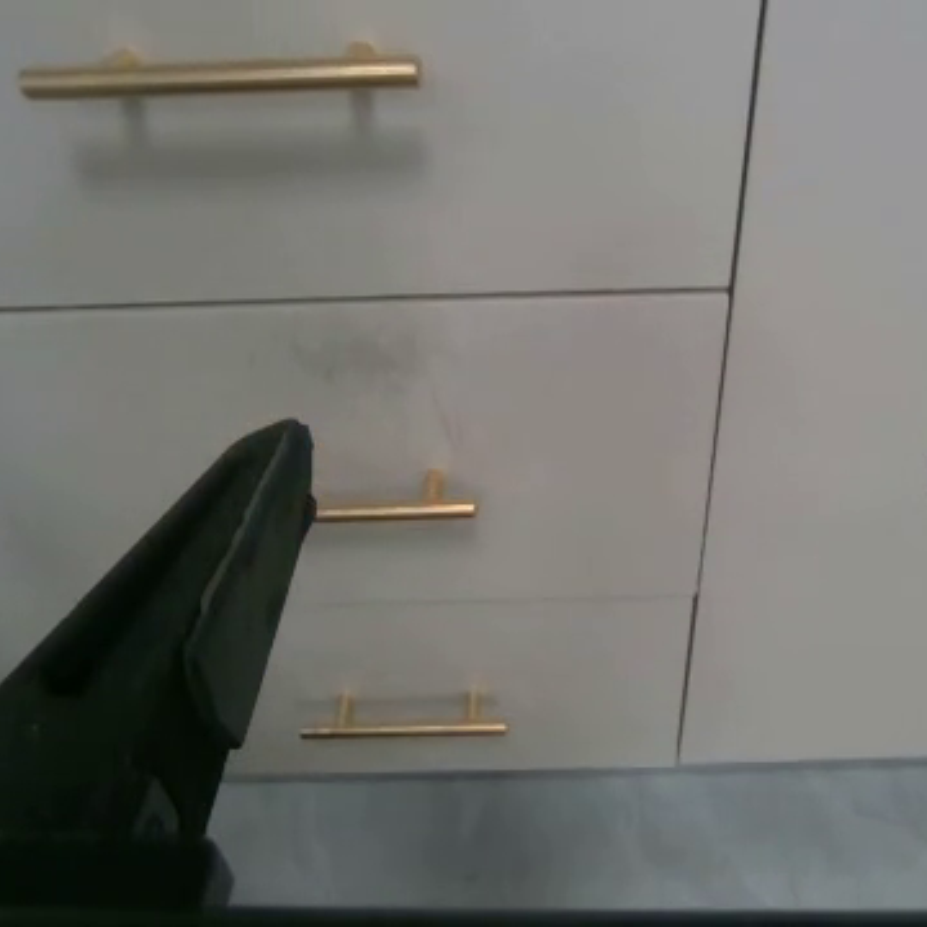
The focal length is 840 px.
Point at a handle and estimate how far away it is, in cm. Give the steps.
Pixel: (356, 73)
Endpoints: (19, 77), (420, 63)
Span in the image = sqrt((420 - 19)^2 + (77 - 63)^2) = 401 px
True span: about 13.5 cm
Depth = focal length * true span / span in the image = 840 * 13.5 / 401 = 28.3 cm
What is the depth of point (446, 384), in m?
0.408
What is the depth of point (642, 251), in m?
0.357
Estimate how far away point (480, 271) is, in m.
0.364
